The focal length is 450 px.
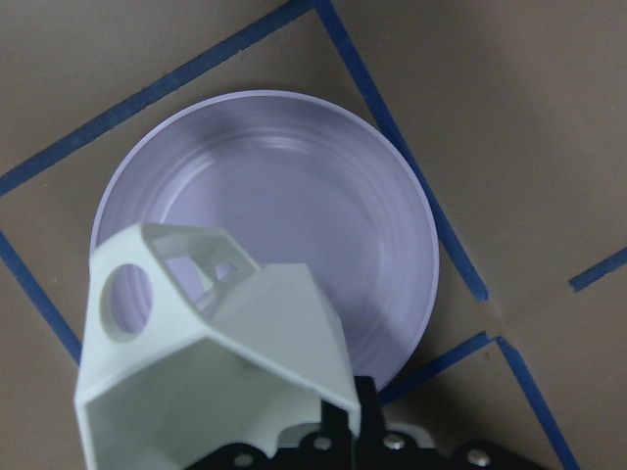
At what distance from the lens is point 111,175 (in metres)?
0.273

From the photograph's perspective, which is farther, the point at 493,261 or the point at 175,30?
the point at 493,261

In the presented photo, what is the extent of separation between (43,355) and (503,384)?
0.990 feet

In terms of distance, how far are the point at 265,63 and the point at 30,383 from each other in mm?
250

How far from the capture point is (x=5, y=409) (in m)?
0.289

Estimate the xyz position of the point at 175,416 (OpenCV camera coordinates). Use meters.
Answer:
(-0.050, 0.064, 0.159)

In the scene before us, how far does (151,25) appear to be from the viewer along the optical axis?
0.263 meters

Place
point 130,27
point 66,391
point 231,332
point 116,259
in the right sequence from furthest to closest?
point 66,391
point 130,27
point 116,259
point 231,332

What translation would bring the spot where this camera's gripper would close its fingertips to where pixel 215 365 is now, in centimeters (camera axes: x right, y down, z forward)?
(-5.2, -0.7, 1.8)

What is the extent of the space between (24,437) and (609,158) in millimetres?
420

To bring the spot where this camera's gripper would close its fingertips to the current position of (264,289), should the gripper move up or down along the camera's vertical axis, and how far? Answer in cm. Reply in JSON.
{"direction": "up", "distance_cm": 3.8}

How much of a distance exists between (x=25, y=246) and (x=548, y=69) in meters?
0.340

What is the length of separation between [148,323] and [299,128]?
16.4 cm

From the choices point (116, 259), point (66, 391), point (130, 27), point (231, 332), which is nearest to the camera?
point (231, 332)

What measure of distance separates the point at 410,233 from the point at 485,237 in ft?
0.178

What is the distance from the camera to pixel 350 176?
27.8 cm

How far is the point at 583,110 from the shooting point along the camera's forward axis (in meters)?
0.286

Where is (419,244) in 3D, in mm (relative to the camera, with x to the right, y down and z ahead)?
(62, 6, 275)

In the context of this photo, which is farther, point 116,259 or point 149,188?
point 149,188

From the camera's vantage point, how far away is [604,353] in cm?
31.0

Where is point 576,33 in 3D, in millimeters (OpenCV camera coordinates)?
(160, -124, 279)

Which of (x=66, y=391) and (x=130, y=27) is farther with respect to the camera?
(x=66, y=391)

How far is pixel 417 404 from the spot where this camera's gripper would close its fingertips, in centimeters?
16.6

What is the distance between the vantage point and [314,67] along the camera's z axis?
0.893 feet

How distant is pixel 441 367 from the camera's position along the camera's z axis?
0.303m

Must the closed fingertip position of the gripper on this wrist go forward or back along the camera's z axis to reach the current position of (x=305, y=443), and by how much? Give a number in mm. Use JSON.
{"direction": "back", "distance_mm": 47}

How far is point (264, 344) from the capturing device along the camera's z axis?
0.134 meters
